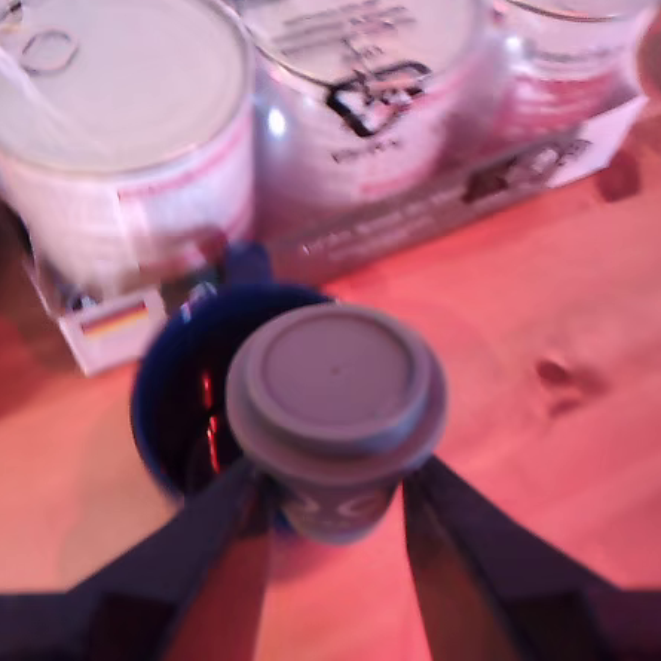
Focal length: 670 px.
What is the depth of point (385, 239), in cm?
32.7
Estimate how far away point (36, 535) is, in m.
0.269
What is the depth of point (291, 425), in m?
0.101
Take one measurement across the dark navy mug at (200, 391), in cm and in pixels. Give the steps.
True span ~ 7.0 cm
Opposite edges: (152, 474), (263, 284)
Span in pixels = sqrt((263 - 152)**2 + (474 - 284)**2) = 220 px
